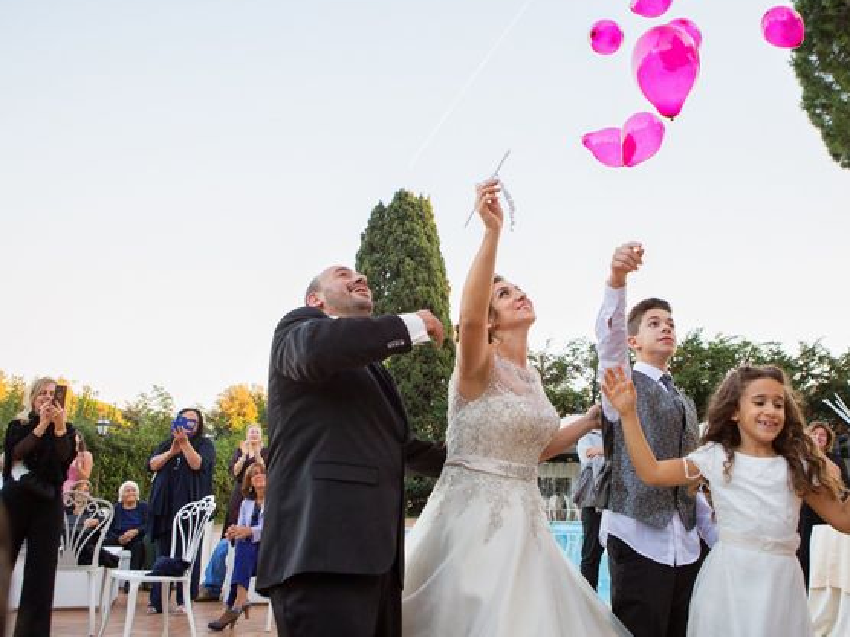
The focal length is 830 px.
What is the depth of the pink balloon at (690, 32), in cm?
368.2
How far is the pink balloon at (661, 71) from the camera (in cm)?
345.9
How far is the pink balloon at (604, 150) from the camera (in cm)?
374.6
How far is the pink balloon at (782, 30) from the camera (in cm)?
449.6
